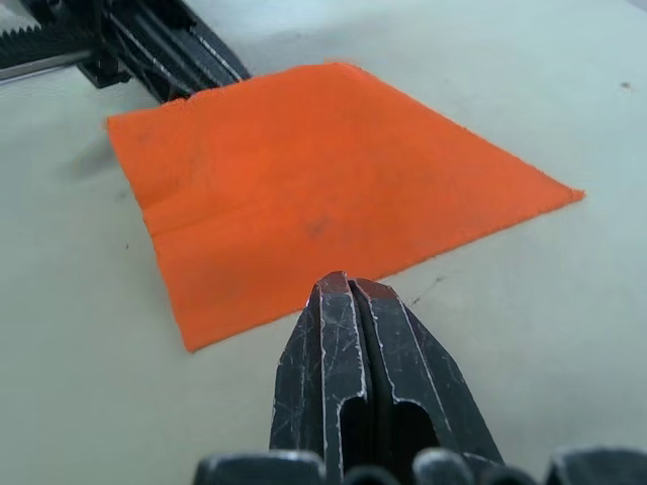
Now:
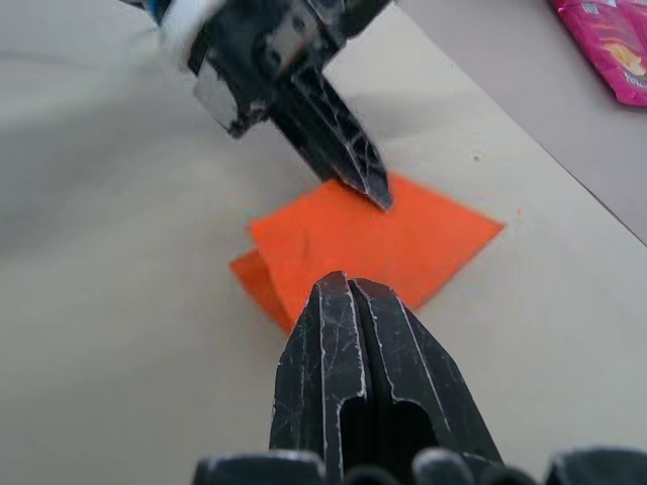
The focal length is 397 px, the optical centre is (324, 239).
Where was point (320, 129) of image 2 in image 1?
moved
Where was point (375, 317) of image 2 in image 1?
on the gripper
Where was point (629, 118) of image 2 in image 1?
out of view
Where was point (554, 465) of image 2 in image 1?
on the gripper
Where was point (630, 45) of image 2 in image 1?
out of view
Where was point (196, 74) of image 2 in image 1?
moved
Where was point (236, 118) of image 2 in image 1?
moved
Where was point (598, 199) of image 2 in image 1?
out of view
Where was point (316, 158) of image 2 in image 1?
moved
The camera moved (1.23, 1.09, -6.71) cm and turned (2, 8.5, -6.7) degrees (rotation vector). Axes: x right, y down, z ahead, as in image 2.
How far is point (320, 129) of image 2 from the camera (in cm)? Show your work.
Same point in image 1: it moved, so can't triangulate
Depth ~ 18.2 cm
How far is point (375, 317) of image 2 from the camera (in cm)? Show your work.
Same point in image 1: it moves with the camera, so can't triangulate
Depth ~ 7.2 cm
